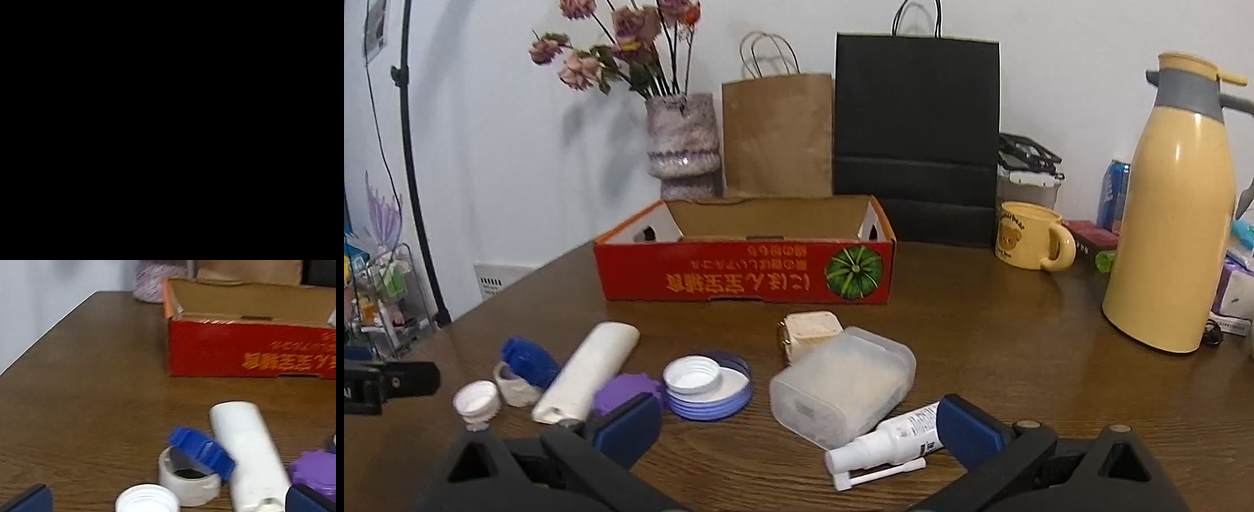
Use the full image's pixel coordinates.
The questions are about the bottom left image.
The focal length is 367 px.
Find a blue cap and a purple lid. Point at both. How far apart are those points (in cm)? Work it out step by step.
Blue cap: pixel (201, 449), depth: about 24.6 cm
Purple lid: pixel (322, 473), depth: about 25.9 cm
Gap in the image plane: about 9.8 cm
Depth gap = 25.9 - 24.6 = 1.3 cm
Total distance = sqrt(gap in the image plane^2 + depth gap^2) = sqrt(9.8^2 + 1.3^2) = 9.9 cm
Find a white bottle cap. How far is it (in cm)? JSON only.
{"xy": [147, 511], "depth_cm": 22.9}
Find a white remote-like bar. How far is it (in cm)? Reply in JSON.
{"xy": [247, 462], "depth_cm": 27.4}
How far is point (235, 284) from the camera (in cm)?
59.2
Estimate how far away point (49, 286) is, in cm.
82.1
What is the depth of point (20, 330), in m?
0.89
